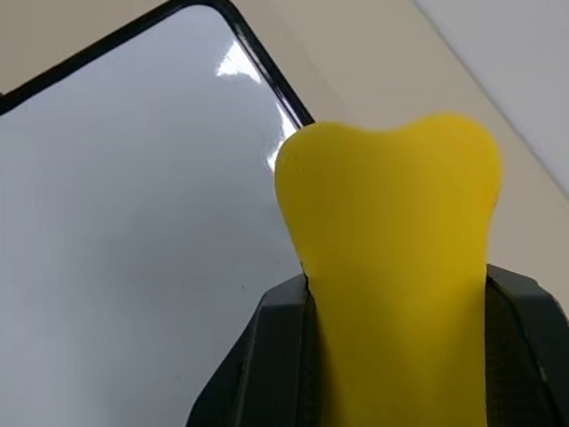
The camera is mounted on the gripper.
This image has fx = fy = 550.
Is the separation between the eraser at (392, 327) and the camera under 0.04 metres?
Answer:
No
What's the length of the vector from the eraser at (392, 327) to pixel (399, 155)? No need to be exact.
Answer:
About 0.03 metres
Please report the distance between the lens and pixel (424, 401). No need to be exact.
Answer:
About 0.08 metres
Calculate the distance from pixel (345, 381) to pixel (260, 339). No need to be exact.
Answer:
About 0.02 metres
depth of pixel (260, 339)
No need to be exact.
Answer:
About 0.07 metres
